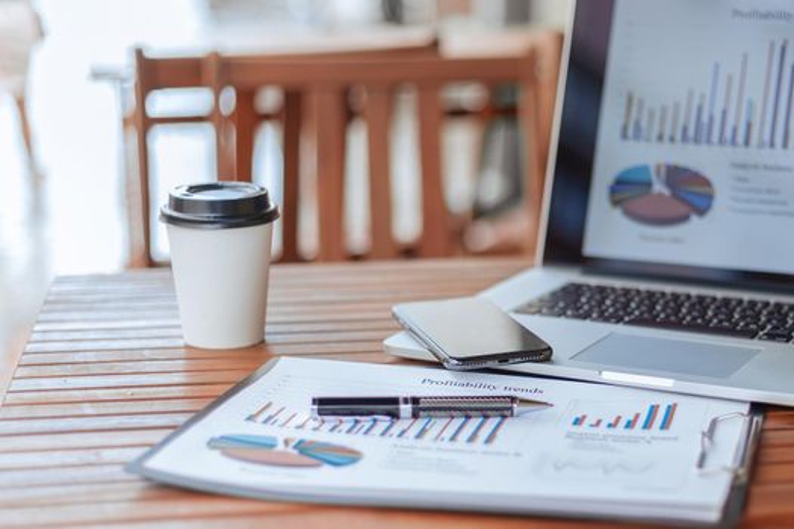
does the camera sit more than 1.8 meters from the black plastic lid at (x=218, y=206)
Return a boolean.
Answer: false
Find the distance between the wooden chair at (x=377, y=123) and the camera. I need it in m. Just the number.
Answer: 1.9
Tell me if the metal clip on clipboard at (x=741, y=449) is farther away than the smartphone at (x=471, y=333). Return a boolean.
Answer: false
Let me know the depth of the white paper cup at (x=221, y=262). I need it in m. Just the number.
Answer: 1.2
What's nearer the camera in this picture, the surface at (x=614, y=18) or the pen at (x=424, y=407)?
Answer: pen at (x=424, y=407)
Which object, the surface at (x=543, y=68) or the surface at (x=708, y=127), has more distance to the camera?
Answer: surface at (x=543, y=68)
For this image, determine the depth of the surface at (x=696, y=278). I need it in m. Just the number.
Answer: 1.3
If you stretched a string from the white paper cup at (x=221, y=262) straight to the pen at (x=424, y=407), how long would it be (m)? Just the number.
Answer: 0.2
